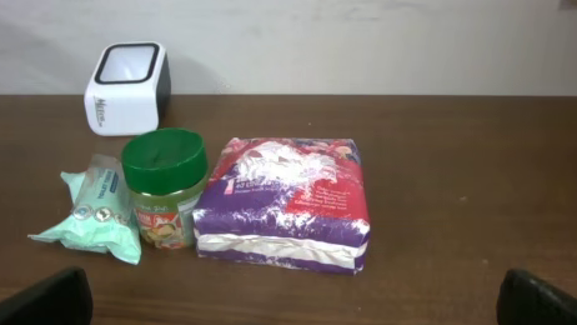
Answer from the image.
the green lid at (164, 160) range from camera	31 cm
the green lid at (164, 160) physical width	6 cm
